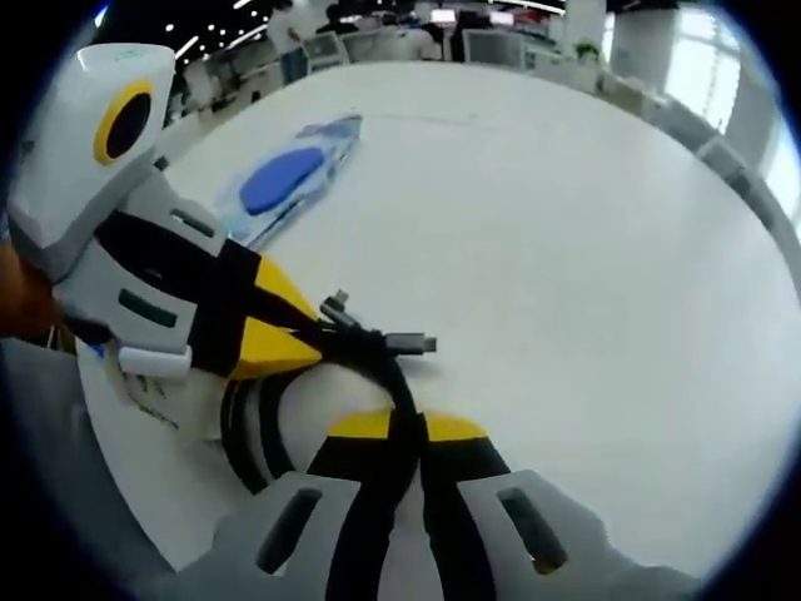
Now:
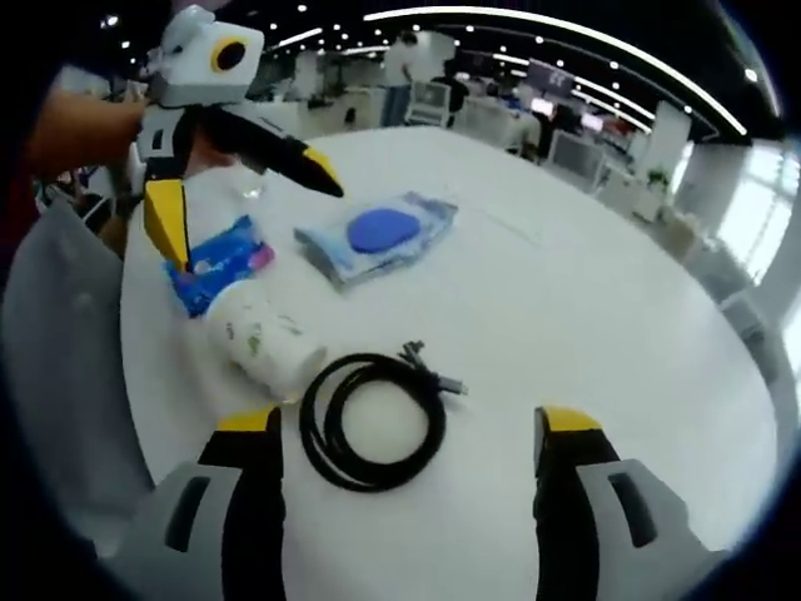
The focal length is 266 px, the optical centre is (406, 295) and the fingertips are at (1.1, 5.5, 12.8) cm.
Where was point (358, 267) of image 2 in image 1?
[255, 231]
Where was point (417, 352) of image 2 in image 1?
[341, 310]
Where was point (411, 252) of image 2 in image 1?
[315, 185]
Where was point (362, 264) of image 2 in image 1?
[259, 226]
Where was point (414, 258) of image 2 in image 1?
[321, 190]
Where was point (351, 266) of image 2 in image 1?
[247, 234]
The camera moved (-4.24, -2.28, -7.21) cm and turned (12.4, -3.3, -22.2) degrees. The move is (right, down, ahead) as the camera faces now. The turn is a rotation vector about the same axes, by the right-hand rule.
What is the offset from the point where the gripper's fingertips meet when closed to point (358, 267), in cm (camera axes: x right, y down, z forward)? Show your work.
In image 1: (255, 231)
Lens distortion: too large to triangulate
Depth by eye: about 28.4 cm
Right of the camera = (x - centre x) * depth / focal length = (358 - 406) * 28.4 / 266 = -5.1 cm
Down from the camera = (y - centre y) * depth / focal length = (267 - 295) * 28.4 / 266 = -3.0 cm
Offset = (right, down, depth) - fingertips = (-5.1, -3.0, 28.4) - (1.1, 5.5, 12.8) = (-6.2, -8.5, 15.6) cm
Would the fingertips close on that exact spot? no
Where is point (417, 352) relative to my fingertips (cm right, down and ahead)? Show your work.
In image 1: (341, 310)
Lens distortion: small
Without the rotation = (341, 310) rotated by (-12.4, 3.3, 22.2) degrees = (343, 344)
Parallax in x = 343 - 417 = -74 px
Pixels from centre = 343 - 406 = -63 px
Depth = (focal length * move right - pixels from centre * move ahead) / parallax = (266 * (-4.24) - (-63) * (-7.21)) / (-74) = (-1127.84 - 454.23) / (-74) = -1582.07 / (-74) = 21.4 cm
Right of the camera = (x - centre x) * depth / focal length = (417 - 406) * 21.4 / 266 = 0.9 cm
Down from the camera = (y - centre y) * depth / focal length = (352 - 295) * 21.4 / 266 = 4.6 cm
Offset = (right, down, depth) - fingertips = (0.9, 4.6, 21.4) - (1.1, 5.5, 12.8) = (-0.2, -0.9, 8.6) cm
Would the fingertips close on that exact spot? no
